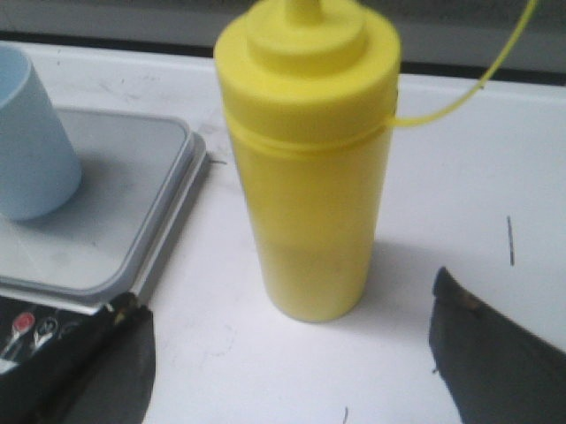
If I crop the image to keep only what lies left of the gripper, will the cup still be in the crop? Answer: Yes.
For the cup to switch to the other side of the gripper, must it move left or right in the camera's view? Answer: Right.
If they were matching objects, which would take up more pixels in this wrist-camera shot, the cup or the bottle at 307,68? Answer: The bottle.
